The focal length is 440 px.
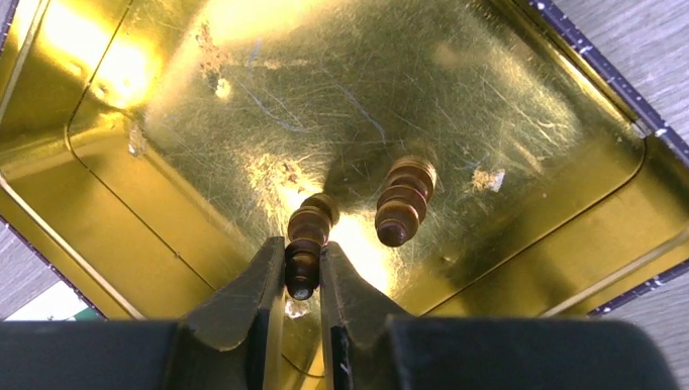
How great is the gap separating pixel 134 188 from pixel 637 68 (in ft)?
0.642

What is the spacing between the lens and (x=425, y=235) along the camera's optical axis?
0.551 feet

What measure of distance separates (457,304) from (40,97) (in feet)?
0.578

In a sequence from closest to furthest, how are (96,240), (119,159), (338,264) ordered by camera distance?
1. (338,264)
2. (96,240)
3. (119,159)

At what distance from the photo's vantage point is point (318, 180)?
170 millimetres

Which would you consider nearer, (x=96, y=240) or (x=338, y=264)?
(x=338, y=264)

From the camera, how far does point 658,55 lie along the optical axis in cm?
13.3

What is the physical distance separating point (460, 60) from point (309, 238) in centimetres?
7.5

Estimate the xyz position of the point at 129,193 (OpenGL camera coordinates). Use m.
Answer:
(-0.099, 0.001, -0.193)

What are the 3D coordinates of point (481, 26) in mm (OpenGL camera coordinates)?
(42, 52, -137)

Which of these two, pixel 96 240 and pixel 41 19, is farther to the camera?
pixel 96 240

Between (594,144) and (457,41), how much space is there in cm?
5.4

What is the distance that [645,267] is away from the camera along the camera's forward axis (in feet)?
0.351

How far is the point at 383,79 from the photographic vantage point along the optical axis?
0.493 feet

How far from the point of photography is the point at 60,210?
16.7 cm

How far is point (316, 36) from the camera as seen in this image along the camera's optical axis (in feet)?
0.493

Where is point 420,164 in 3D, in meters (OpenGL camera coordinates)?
(0.026, 0.011, -0.155)

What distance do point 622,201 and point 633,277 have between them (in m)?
0.038

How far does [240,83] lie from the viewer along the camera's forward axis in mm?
164

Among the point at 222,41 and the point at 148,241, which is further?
the point at 148,241

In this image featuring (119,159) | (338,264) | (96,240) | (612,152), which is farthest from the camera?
(119,159)

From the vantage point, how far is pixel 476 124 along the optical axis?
0.148 meters

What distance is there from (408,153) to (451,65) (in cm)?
3.2
